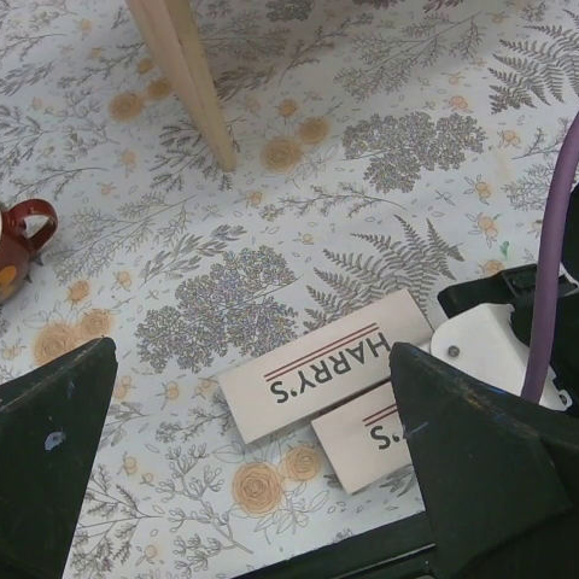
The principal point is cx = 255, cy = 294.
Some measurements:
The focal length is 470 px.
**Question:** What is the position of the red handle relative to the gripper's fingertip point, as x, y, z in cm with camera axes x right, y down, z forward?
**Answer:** [-18.8, -9.0, 24.7]

